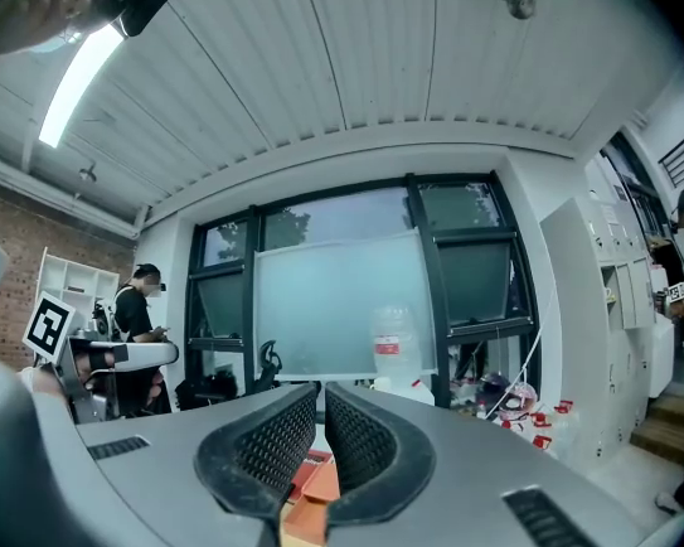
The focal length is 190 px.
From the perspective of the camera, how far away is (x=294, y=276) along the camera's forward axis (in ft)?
5.705

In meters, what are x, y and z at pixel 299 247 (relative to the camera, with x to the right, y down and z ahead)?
(-0.411, -0.253, 1.801)

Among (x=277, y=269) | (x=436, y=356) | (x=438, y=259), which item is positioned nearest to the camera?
(x=436, y=356)

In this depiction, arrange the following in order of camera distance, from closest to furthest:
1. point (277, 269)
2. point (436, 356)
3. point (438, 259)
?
point (436, 356)
point (438, 259)
point (277, 269)

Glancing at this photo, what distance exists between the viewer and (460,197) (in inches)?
66.27

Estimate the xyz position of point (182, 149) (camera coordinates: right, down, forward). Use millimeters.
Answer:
(-1497, -1241, 1304)

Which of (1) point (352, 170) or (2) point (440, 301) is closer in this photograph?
(2) point (440, 301)

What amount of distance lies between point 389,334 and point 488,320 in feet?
3.861

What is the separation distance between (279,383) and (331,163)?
2079 mm

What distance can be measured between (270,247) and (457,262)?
5.883ft

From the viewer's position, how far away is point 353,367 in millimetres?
1475

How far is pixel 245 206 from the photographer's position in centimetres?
192.5

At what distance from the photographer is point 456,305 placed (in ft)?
4.903

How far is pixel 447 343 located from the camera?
1.331m

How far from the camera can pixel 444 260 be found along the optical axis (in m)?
1.553

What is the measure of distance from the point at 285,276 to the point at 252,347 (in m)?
0.736

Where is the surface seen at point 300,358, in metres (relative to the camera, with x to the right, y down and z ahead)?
(-0.361, 0.751, 1.550)

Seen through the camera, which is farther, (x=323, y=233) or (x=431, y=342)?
(x=323, y=233)

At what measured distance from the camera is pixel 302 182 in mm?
1741

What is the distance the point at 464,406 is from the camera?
1361 millimetres

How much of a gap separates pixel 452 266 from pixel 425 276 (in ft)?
0.868

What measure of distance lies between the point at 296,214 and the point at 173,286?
1608mm

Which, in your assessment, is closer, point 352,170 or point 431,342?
point 431,342
